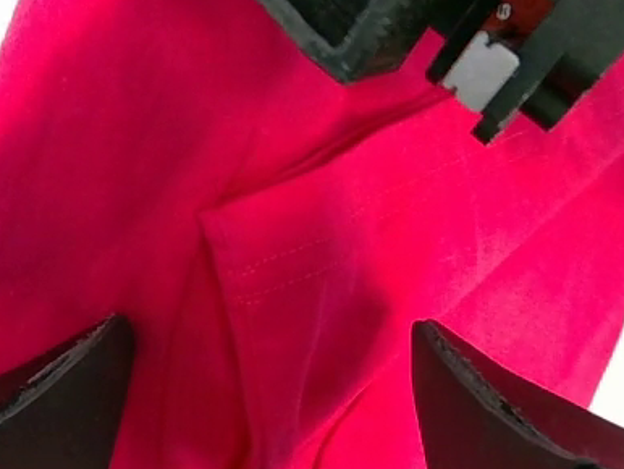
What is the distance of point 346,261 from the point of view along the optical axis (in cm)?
15.1

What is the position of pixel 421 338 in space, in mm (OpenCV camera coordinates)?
(24, 23, 138)

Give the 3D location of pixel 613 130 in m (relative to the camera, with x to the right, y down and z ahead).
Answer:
(0.085, -0.029, 0.183)

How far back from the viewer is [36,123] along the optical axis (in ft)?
0.410

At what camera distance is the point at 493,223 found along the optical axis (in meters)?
0.169

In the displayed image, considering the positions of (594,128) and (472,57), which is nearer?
(472,57)

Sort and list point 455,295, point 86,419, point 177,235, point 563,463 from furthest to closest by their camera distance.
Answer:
point 455,295 → point 177,235 → point 86,419 → point 563,463

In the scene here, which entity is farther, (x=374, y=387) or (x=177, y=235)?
(x=374, y=387)

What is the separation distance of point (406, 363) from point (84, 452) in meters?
0.086

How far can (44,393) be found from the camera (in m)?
0.097

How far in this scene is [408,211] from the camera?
6.20 inches

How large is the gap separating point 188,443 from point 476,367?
2.88 inches

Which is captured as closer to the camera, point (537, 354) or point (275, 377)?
point (275, 377)

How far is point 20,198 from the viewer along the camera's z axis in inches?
5.00

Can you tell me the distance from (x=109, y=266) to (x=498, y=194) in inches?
3.93

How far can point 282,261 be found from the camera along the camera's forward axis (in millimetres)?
146

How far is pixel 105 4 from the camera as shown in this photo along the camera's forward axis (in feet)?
0.418

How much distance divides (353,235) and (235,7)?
5.7cm

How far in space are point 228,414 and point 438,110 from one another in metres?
0.089

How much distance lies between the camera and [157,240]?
0.139 metres

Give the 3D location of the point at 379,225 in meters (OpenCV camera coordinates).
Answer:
(0.016, -0.002, 0.154)

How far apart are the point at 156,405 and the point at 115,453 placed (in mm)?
14

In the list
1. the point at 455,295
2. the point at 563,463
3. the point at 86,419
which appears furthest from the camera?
the point at 455,295
